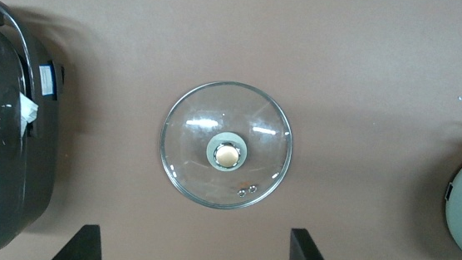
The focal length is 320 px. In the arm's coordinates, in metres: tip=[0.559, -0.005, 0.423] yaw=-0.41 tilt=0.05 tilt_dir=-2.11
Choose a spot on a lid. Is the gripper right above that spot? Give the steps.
Lid: pixel (225, 144)
Going straight down, the gripper lands at: (212, 126)
Offset right in the picture ~ 0.023 m
Offset up in the picture ~ -0.025 m
Picture right, in the arm's axes = (cos(yaw), sin(yaw)) = (cos(-0.41), sin(-0.41)) = (0.917, -0.399)
Picture up, in the arm's axes = (-sin(yaw), cos(yaw)) = (0.399, 0.917)
Move = offset right * picture right + offset up * picture up = 0.023 * (0.917, -0.399) + (-0.025) * (0.399, 0.917) = (0.011, -0.032) m
Target = tip + move = (0.559, -0.005) + (0.011, -0.032) = (0.570, -0.037) m
Distance to move = sqrt(0.011**2 + (-0.032)**2) = 0.034 m
Lined up (within 0.02 m)? 0.034 >= 0.02, so no
